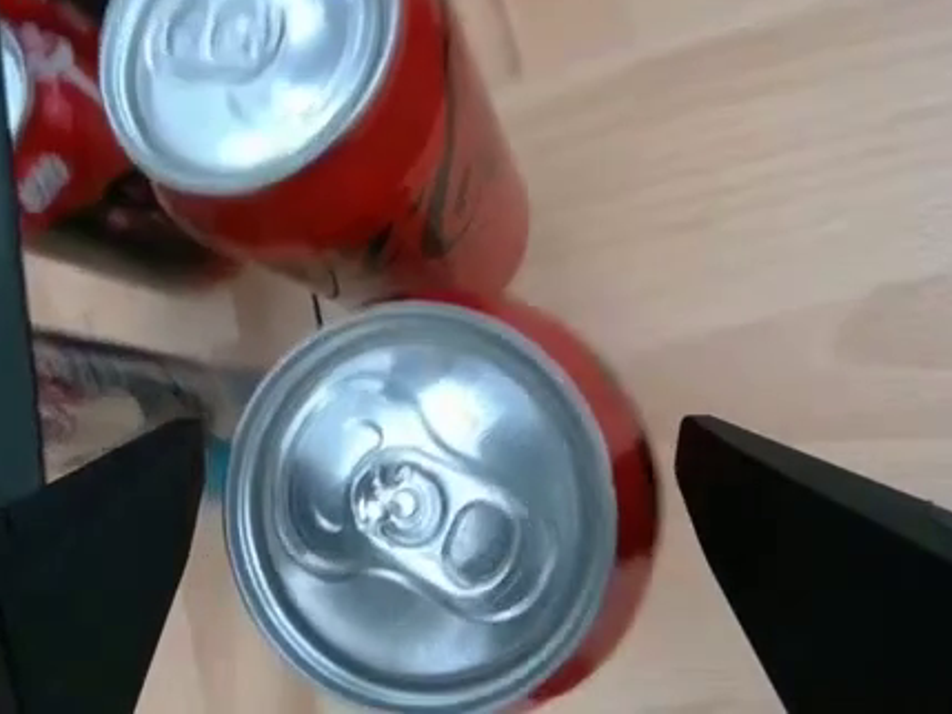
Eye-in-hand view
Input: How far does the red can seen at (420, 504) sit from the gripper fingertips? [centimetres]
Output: 1.5 cm
